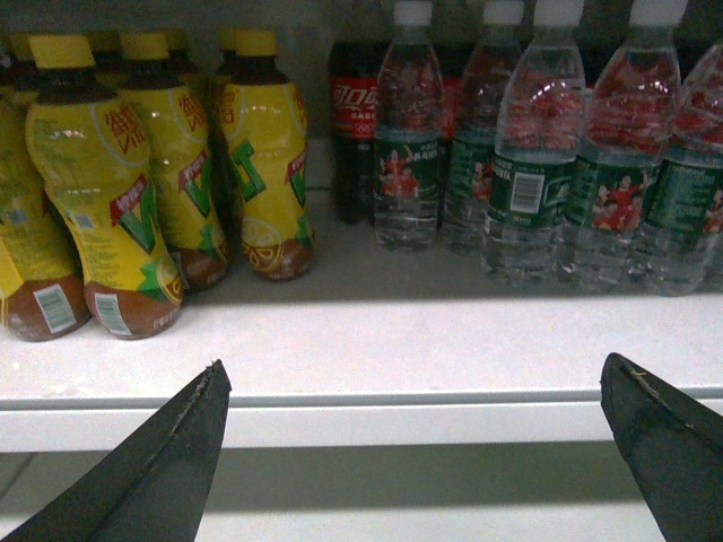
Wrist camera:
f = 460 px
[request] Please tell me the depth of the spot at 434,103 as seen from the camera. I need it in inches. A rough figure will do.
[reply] 16 inches
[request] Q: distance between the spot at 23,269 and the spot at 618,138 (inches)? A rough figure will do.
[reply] 17 inches
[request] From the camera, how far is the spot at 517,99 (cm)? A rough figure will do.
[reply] 34 centimeters
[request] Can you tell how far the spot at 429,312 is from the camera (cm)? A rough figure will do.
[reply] 38 centimeters
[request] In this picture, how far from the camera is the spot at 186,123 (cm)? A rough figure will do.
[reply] 33 centimeters
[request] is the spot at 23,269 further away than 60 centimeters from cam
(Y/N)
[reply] N
